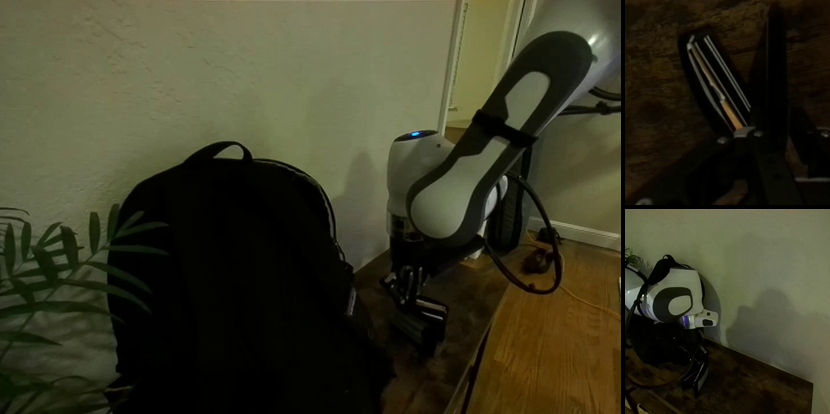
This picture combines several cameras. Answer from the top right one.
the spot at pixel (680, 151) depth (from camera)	28.0 cm
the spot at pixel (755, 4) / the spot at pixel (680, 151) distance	17.1 cm
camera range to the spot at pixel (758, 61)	23.7 cm
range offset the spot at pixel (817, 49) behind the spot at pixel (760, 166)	13.3 cm
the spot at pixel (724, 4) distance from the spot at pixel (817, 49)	9.3 cm
